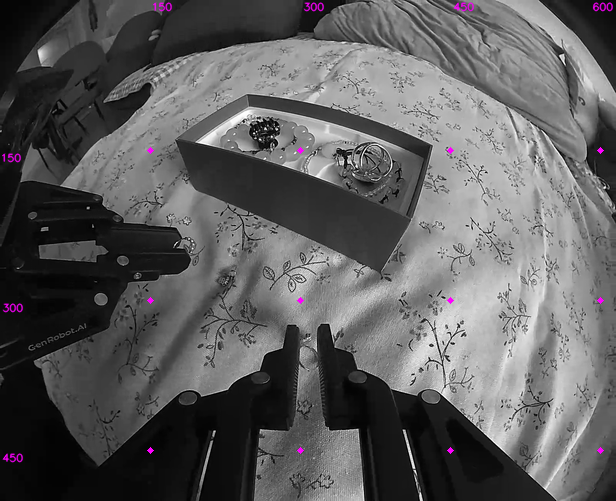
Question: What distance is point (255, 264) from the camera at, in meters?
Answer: 0.158 m

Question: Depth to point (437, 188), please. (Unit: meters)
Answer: 0.194 m

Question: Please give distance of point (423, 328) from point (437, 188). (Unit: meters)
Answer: 0.139 m

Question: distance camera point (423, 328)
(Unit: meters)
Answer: 0.134 m

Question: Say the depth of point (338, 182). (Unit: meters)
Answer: 0.152 m

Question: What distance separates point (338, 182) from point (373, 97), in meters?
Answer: 0.225 m

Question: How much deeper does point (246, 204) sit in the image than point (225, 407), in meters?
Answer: 0.110 m

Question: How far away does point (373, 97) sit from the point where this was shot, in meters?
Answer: 0.260 m

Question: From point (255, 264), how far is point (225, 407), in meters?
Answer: 0.108 m

